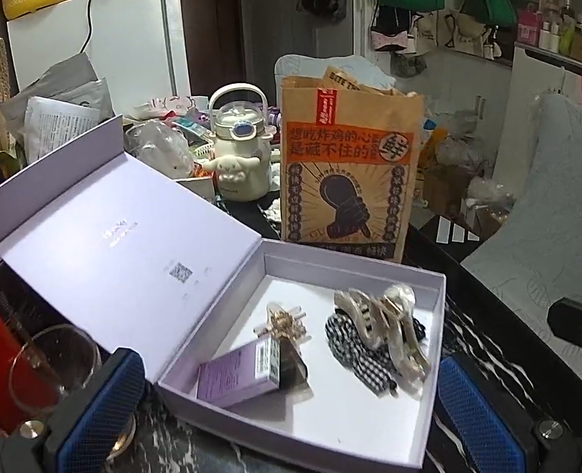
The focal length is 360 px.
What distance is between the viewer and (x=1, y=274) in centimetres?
29.6

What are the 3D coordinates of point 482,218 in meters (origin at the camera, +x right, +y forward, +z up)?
(0.886, 1.514, 0.088)

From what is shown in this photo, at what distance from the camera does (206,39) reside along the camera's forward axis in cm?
334.7

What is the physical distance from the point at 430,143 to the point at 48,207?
6.724 feet

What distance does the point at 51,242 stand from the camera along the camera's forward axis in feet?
1.01

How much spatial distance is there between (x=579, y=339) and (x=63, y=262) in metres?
0.39

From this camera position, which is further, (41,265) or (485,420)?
(41,265)

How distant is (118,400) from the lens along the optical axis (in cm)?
8.5

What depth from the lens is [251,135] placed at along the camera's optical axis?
54.1 cm

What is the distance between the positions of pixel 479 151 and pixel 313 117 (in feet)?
6.23

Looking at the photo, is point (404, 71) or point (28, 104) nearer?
point (28, 104)

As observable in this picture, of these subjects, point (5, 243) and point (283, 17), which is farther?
point (283, 17)

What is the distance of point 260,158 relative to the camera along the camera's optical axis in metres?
0.56

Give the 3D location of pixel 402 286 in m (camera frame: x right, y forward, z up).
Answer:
(0.108, 0.337, -0.048)

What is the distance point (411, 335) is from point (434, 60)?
2.25 m

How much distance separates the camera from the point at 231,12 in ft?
10.79

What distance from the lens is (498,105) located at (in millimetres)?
1836

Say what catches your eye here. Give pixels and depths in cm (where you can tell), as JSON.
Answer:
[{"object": "small purple carton", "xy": [240, 371], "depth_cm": 29.4}, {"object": "checked scrunchie", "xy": [352, 356], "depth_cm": 33.3}, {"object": "paper bag", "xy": [349, 173], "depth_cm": 38.8}, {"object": "lavender box", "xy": [414, 439]}]
